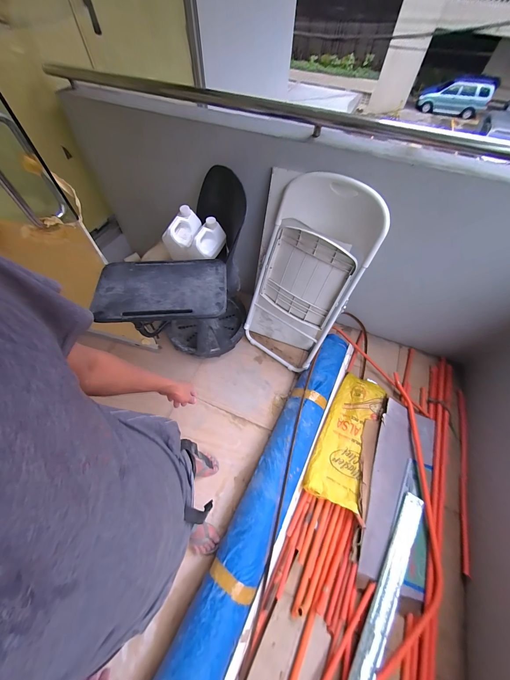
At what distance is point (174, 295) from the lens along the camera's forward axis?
90.0cm

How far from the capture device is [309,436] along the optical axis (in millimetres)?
1223

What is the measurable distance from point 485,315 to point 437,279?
301 mm

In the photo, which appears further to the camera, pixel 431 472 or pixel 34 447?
pixel 431 472

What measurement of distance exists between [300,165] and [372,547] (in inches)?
64.87

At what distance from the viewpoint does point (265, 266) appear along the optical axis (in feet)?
4.23

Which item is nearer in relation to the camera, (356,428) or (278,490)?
(278,490)

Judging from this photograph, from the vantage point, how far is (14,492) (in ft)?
0.52

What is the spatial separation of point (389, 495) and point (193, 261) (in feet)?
4.39

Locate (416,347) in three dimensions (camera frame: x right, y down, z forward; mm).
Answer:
(1005, 45, 1542)

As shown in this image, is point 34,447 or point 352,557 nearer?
point 34,447

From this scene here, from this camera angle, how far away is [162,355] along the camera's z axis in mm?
1516

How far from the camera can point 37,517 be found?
17.4 cm

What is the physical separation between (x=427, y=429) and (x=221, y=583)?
1.18 m

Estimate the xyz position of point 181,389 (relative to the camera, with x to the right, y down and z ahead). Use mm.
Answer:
(-189, 126, 634)

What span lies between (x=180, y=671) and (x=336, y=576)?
62.1 centimetres

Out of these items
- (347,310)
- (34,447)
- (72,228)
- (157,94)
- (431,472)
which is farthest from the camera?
(347,310)

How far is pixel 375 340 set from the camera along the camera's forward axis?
160.4cm

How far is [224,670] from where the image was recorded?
0.84 metres

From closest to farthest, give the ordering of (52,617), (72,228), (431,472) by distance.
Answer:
(52,617) → (72,228) → (431,472)

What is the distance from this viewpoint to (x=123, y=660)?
2.993ft

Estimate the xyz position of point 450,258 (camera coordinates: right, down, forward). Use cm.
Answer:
(101.5, -42.0, 128.1)

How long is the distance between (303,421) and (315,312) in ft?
1.80
